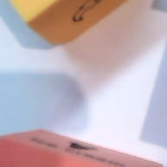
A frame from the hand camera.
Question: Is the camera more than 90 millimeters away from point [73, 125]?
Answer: yes

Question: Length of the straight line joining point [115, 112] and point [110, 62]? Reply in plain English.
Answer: The straight-line distance between point [115, 112] and point [110, 62] is 20 millimeters.

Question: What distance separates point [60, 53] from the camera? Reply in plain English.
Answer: Point [60, 53] lies at roughly 160 millimeters from the camera.

